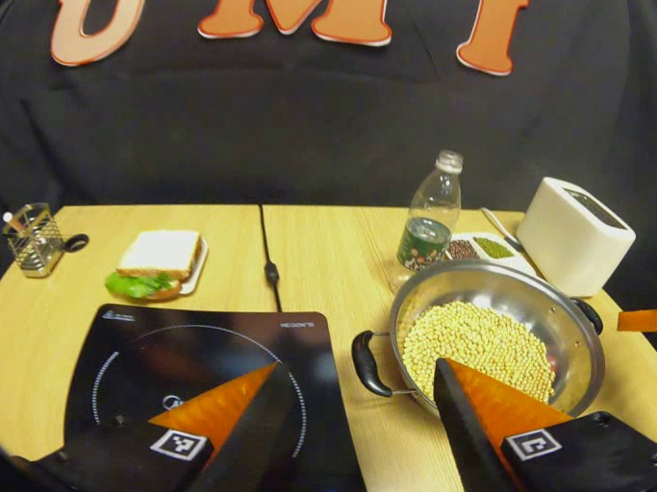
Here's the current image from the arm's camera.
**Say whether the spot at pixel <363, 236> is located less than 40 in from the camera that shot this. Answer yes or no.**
Yes.

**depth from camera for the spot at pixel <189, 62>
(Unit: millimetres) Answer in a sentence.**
Measured from the camera, the spot at pixel <189, 62> is 404 mm away.

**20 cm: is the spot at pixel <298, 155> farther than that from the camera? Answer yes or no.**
Yes.

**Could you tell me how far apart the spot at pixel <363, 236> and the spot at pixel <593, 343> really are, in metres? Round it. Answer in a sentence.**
The segment joining the spot at pixel <363, 236> and the spot at pixel <593, 343> has a length of 0.42 m.

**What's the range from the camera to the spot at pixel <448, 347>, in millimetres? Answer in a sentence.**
The distance between the lens and the spot at pixel <448, 347> is 310 mm.

